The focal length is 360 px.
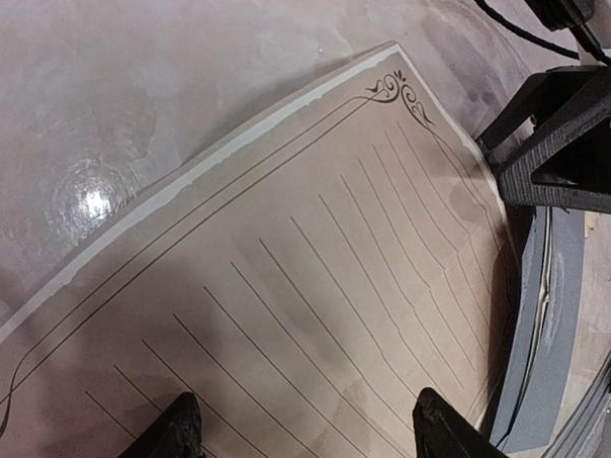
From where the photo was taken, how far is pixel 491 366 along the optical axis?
0.169 metres

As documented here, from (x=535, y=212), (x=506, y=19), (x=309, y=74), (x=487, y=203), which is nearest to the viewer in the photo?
(x=309, y=74)

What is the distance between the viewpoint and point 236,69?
11.2 centimetres

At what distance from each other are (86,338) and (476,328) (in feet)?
0.556

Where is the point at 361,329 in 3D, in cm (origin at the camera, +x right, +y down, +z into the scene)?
(2.1, 3.7, 12.7)

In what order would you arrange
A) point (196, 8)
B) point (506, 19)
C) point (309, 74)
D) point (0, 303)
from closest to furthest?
point (0, 303) < point (196, 8) < point (309, 74) < point (506, 19)

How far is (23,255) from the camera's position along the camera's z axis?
0.248 ft

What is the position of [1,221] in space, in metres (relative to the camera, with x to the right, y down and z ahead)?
(-0.083, -0.002, 0.073)

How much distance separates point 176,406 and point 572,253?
1.000 feet

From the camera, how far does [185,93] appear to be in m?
0.103

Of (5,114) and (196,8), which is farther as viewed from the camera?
(196,8)

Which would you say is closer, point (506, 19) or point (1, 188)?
point (1, 188)

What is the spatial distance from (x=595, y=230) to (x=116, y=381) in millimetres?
422

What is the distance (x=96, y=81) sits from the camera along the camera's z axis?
0.089m

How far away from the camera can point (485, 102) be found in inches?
7.48

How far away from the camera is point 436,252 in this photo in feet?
0.495

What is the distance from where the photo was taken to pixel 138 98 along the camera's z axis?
3.75 inches

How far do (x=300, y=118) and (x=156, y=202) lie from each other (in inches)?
2.30

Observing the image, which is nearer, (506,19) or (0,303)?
(0,303)

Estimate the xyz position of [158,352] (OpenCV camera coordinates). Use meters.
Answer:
(-0.042, 0.035, 0.092)

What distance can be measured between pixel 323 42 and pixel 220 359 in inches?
4.87

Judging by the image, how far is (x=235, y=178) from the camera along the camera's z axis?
10.9 cm
